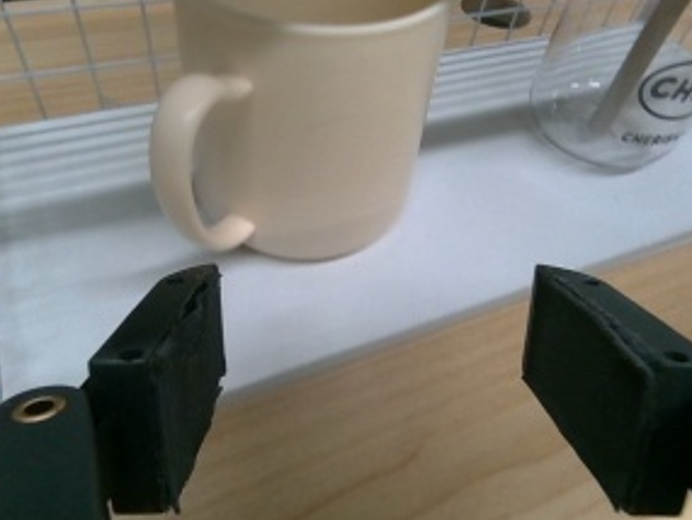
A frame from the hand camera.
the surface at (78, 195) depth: 205 millimeters
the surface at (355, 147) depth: 162 millimeters
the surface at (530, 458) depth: 179 millimeters
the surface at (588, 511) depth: 170 millimeters
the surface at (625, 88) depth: 214 millimeters
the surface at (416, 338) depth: 200 millimeters
